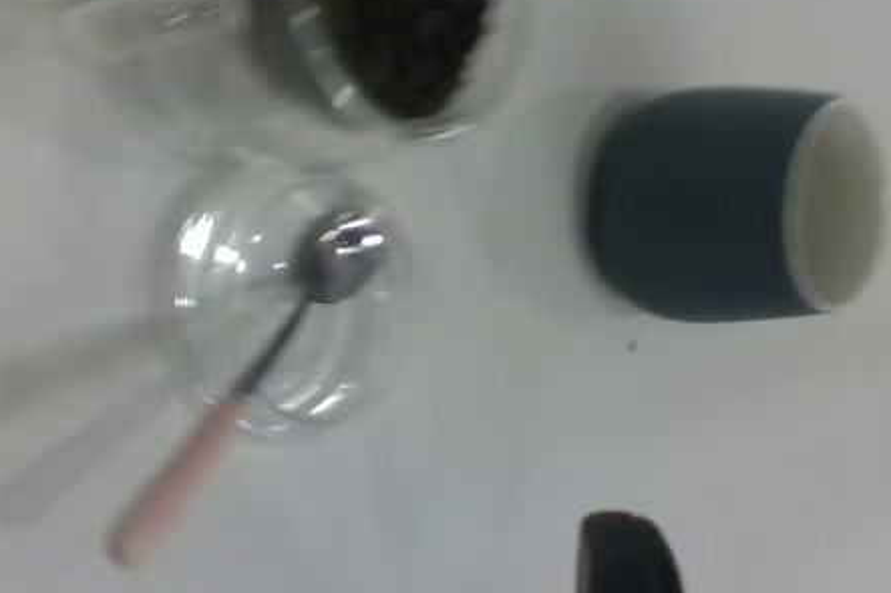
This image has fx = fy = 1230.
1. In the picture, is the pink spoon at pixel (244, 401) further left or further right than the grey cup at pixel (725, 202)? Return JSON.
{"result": "left"}
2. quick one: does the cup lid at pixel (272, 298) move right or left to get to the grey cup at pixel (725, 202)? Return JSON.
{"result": "right"}
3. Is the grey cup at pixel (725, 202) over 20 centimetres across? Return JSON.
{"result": false}
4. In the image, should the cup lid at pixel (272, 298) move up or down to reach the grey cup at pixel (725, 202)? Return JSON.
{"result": "up"}
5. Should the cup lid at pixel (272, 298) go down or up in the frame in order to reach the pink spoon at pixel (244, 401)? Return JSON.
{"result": "down"}
